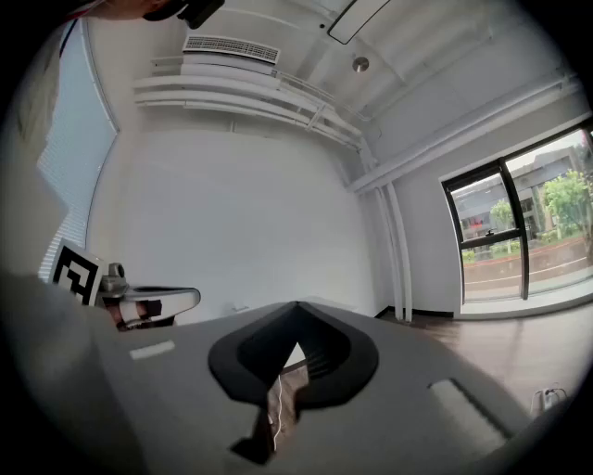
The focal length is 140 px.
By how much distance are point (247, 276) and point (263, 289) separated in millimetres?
176

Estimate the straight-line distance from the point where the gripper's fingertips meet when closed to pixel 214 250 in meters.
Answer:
1.13

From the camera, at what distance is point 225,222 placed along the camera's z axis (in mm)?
1097

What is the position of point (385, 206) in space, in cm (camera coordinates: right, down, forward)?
(121.0, -40.4, 177.6)

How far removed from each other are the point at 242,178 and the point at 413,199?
2.07 metres

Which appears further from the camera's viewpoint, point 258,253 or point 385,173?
point 385,173

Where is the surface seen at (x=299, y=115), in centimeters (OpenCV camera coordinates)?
(-0.6, -140.3, 134.9)

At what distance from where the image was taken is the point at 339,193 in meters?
1.90

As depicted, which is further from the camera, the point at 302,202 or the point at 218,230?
the point at 302,202

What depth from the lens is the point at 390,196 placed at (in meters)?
1.70

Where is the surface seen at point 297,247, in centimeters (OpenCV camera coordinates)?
(-2.3, 12.2, 138.5)

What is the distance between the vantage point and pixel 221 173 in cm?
116.0

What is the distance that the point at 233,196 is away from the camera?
1173mm

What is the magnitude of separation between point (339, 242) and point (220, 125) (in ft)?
6.53

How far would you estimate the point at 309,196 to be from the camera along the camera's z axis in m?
1.61

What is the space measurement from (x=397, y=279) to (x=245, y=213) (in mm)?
2021

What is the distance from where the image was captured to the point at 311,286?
136.1 centimetres

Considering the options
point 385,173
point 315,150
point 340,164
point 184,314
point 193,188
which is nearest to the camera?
point 184,314

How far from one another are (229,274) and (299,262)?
2.145 feet

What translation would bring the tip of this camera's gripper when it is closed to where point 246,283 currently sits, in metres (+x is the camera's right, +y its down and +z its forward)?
(-0.431, 0.346, 0.969)

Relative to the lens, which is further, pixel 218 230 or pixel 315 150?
pixel 315 150

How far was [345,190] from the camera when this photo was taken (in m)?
1.98

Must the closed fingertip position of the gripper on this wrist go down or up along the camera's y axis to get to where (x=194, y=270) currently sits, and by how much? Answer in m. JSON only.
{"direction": "down", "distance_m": 0.216}

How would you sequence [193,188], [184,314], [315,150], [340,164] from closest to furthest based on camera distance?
[184,314] → [193,188] → [315,150] → [340,164]

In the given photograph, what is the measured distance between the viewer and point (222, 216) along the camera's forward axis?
109.4 cm

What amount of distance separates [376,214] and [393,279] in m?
1.02

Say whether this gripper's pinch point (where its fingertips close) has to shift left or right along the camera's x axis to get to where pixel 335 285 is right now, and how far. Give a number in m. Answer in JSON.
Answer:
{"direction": "right", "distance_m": 0.411}
